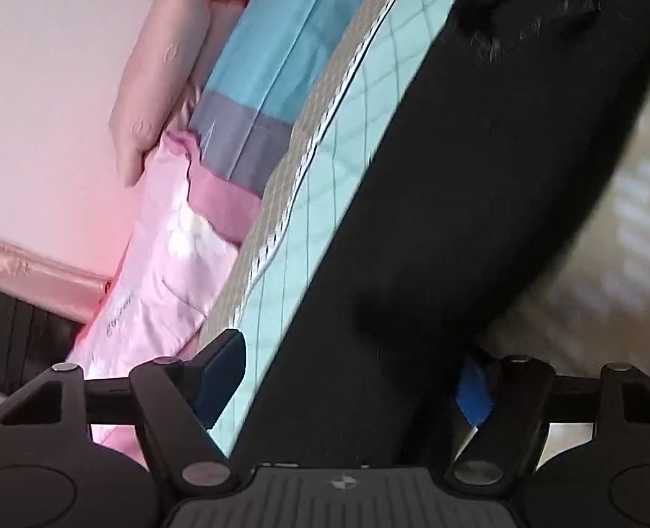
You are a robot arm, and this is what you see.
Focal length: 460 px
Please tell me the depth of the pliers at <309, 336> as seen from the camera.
Not in frame.

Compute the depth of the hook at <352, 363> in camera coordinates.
Hook not found.

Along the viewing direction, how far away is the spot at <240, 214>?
76.3 centimetres.

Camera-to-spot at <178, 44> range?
87.4 centimetres.

